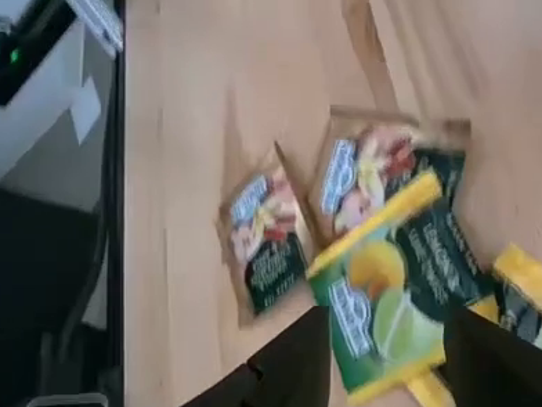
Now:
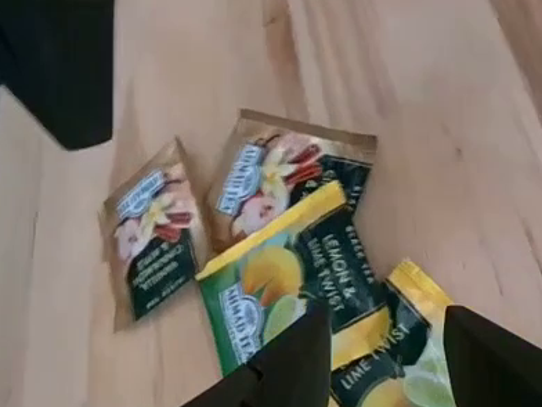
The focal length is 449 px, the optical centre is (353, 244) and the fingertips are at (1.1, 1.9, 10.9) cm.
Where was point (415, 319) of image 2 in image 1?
[525, 304]
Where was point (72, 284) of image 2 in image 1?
[200, 286]
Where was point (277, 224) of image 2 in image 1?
[376, 218]
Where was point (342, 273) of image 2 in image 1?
[444, 262]
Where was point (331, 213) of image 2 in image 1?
[427, 203]
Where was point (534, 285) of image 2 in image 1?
out of view
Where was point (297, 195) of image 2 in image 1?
[393, 188]
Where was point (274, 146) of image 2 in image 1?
[366, 140]
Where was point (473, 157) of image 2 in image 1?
out of view
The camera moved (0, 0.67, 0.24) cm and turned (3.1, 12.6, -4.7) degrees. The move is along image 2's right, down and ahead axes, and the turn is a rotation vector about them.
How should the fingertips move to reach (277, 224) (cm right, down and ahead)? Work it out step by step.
Same point in image 1: (376, 218)
Lens distortion: small
Corrected for the turn = (376, 218) rotated by (-3.1, -12.6, 4.7) degrees = (278, 240)
Disparity in y = 240 - 224 = 16 px
Pixels from centre = 240 - 244 = -4 px
Depth = (focal length * move down - pixels from centre * move ahead) / disparity = (449 * 0.67 - (-4) * 0.24) / 16 = (300.83 - (-0.96)) / 16 = 301.79 / 16 = 18.9 cm
Right of the camera = (x - centre x) * depth / focal length = (277 - 353) * 18.9 / 449 = -3.2 cm
Down from the camera = (y - centre y) * depth / focal length = (224 - 244) * 18.9 / 449 = -0.8 cm
From the fingertips = (right, down, depth) - fingertips = (-3.2, -0.8, 18.9) - (1.1, 1.9, 10.9) = (-4.3, -2.7, 8.0) cm
Is that point where the fingertips would close? no
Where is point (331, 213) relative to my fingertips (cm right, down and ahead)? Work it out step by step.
Same point in image 1: (427, 203)
Lens distortion: small
Corrected for the turn = (427, 203) rotated by (-3.1, -12.6, 4.7) degrees = (330, 230)
Disparity in y = 230 - 213 = 17 px
Pixels from centre = 230 - 244 = -14 px
Depth = (focal length * move down - pixels from centre * move ahead) / disparity = (449 * 0.67 - (-14) * 0.24) / 17 = (300.83 - (-3.36)) / 17 = 304.19 / 17 = 17.9 cm
Right of the camera = (x - centre x) * depth / focal length = (331 - 353) * 17.9 / 449 = -0.9 cm
Down from the camera = (y - centre y) * depth / focal length = (213 - 244) * 17.9 / 449 = -1.2 cm
From the fingertips = (right, down, depth) - fingertips = (-0.9, -1.2, 17.9) - (1.1, 1.9, 10.9) = (-2.0, -3.1, 7.0) cm
Is that point where the fingertips would close? no
